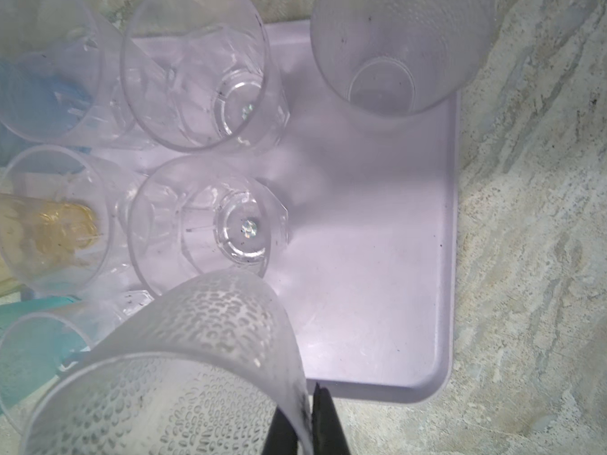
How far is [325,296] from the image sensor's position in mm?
245

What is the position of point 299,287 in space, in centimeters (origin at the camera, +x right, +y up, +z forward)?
(-0.3, -4.6, 24.7)

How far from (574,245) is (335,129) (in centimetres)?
18.7

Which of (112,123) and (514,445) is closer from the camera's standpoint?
(112,123)

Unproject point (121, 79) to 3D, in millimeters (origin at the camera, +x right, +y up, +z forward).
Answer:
(-98, 75, 164)

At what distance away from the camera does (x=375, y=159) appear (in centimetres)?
23.1

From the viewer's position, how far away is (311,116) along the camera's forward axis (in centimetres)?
23.7

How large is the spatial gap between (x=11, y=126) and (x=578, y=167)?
0.365m

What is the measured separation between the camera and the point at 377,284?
0.777ft

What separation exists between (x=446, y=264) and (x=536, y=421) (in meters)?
0.132

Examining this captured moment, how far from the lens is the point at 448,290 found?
224mm

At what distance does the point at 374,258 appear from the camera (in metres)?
0.236

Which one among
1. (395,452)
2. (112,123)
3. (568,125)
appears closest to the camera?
(112,123)

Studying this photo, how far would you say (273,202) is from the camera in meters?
0.246

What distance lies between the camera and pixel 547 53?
0.692ft

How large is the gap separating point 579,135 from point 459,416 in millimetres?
212

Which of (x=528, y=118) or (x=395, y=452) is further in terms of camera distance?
(x=395, y=452)

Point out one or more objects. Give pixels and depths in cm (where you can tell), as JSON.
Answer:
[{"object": "tray", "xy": [374, 244], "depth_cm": 23.5}, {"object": "frosted glass", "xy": [164, 385]}]
